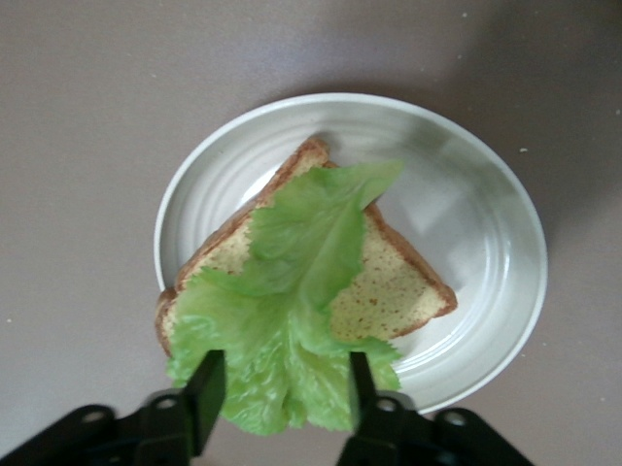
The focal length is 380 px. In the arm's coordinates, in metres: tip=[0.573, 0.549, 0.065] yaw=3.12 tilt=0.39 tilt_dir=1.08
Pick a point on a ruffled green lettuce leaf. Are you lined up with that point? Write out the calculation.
Ruffled green lettuce leaf: at (264, 315)
Where the gripper would land: (290, 366)
Offset right in the picture: about -0.011 m
Offset up in the picture: about 0.023 m
Picture right, in the arm's axes = (cos(yaw), sin(yaw)) = (cos(3.12), sin(3.12)) = (-1.000, 0.022)
Picture up, in the arm's axes = (-sin(yaw), cos(yaw)) = (-0.022, -1.000)
Move = offset right * picture right + offset up * picture up = -0.011 * (-1.000, 0.022) + 0.023 * (-0.022, -1.000) = (0.010, -0.023) m
Target = tip + move = (0.573, 0.549) + (0.010, -0.023) = (0.583, 0.526) m
Distance to move = sqrt(0.010^2 + (-0.023)^2) = 0.025 m
Lined up (within 0.02 m)? 0.025 >= 0.02, so no
